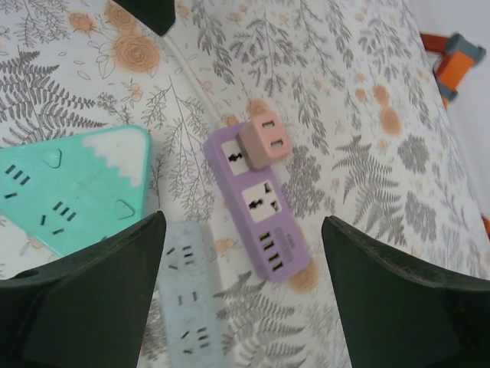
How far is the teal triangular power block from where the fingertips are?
6 inches

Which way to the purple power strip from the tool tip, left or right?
right

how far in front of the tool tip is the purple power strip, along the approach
3 inches

